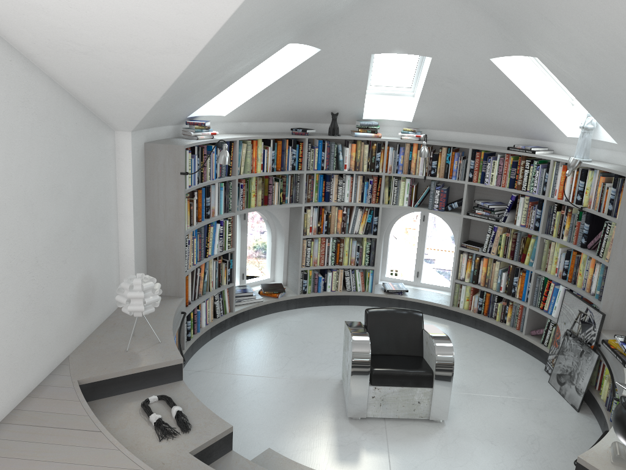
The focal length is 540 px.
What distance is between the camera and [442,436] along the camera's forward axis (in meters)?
4.24

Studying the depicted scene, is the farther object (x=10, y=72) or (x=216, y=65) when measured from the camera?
(x=216, y=65)

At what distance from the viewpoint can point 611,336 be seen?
4566 millimetres

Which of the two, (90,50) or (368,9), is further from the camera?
(368,9)

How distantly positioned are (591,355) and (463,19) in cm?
303

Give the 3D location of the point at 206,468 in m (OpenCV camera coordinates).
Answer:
(-0.59, 1.38, 3.01)

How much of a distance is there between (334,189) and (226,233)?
1472 mm

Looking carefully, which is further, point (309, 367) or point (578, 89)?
point (309, 367)

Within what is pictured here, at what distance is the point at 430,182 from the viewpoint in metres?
6.49

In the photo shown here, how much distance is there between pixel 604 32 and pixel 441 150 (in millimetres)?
3133

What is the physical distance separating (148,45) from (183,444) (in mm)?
2255

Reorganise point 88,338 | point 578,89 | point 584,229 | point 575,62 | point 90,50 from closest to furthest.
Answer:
point 90,50, point 575,62, point 88,338, point 578,89, point 584,229

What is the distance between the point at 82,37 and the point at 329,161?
3730 mm

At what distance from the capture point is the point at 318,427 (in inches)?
168

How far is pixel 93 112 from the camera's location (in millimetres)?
3879

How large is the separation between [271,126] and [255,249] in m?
21.2

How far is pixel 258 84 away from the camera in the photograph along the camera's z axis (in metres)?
5.25

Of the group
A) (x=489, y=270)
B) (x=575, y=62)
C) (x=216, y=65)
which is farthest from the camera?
(x=489, y=270)

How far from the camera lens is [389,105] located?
20.6 ft

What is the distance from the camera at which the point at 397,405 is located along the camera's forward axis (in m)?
4.36

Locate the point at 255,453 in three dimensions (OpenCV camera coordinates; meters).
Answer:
(-0.41, 1.70, 3.93)

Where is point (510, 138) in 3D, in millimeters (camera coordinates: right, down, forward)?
(2172, -882, 5970)

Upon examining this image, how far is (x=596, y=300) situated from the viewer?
4802mm
